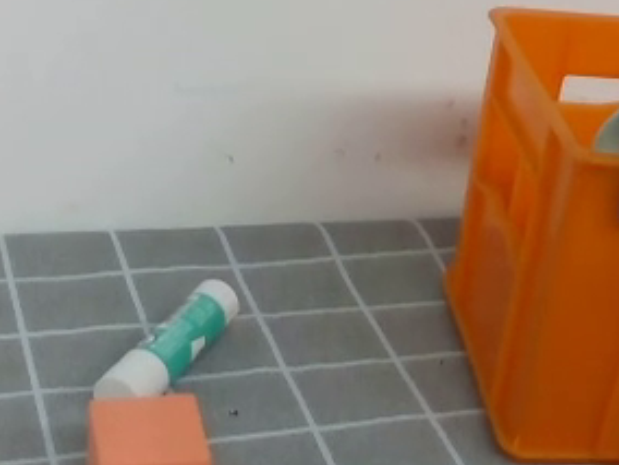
**Which is further off, the point at (94, 461) or the point at (408, 319)?**
point at (408, 319)

**I want to know how far the point at (467, 105) is from the camera. Answer in millimetres.**
658

**How much greater is the camera distance to the point at (380, 210) than to the point at (452, 415) in millimetres?**
146

**Is the point at (332, 422) in excess of 300mm from the lens? True or false?**
True.

**How distant is the point at (467, 105) from the point at (332, 422) in millimetres?**
208

